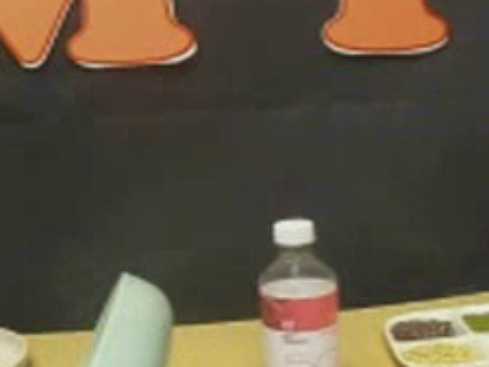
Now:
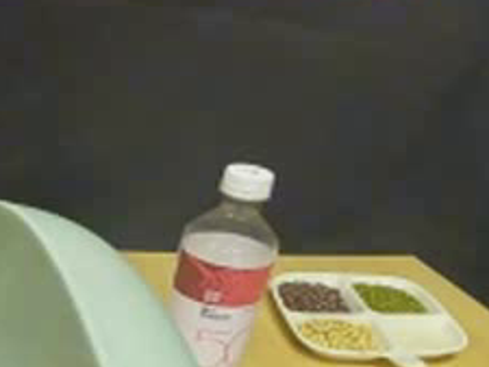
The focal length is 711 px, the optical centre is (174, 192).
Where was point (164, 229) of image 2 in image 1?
hidden
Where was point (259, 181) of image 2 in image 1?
[302, 228]
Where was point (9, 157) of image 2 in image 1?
[159, 258]
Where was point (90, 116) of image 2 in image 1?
[208, 212]
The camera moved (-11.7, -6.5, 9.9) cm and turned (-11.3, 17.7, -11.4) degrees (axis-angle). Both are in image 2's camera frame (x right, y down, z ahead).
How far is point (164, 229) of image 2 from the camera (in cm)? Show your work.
Match in image 1: hidden, so can't triangulate
Depth ≈ 72.9 cm
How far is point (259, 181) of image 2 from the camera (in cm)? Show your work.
Match in image 1: (302, 228)
Lens distortion: too large to triangulate
Depth ≈ 43.4 cm
